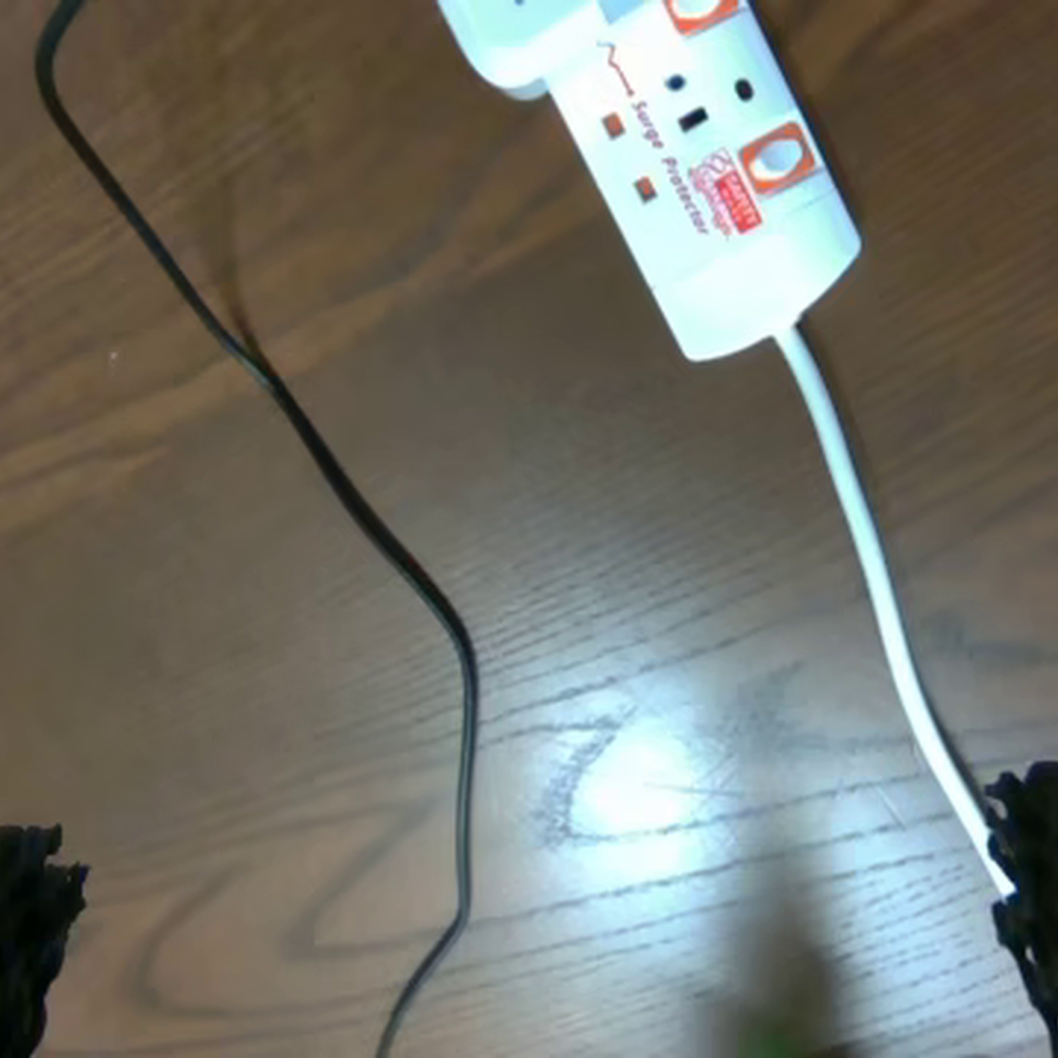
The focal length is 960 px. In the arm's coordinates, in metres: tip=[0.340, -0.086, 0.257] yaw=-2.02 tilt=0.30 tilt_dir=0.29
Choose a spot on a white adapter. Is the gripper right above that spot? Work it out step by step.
White adapter: pixel (656, 69)
Going straight down, the gripper lands at: (646, 473)
Gap right in the image ≈ 0.000 m
Gap up in the image ≈ 0.131 m
Image right, in the arm's axes = (cos(yaw), sin(yaw)) = (cos(-2.02), sin(-2.02)) = (-0.434, -0.901)
Image up, in the arm's axes = (-sin(yaw), cos(yaw)) = (0.901, -0.434)
Move = gap right × image right + gap up × image up = 0.000 × (-0.434, -0.901) + 0.131 × (0.901, -0.434) = (0.118, -0.057) m
New position = tip + move = (0.340, -0.086) + (0.118, -0.057) = (0.458, -0.143) m
Distance to move = √(0.118² + (-0.057)²) = 0.131 m
Lined up (within 0.02 m)? 0.131 ≥ 0.02, so no
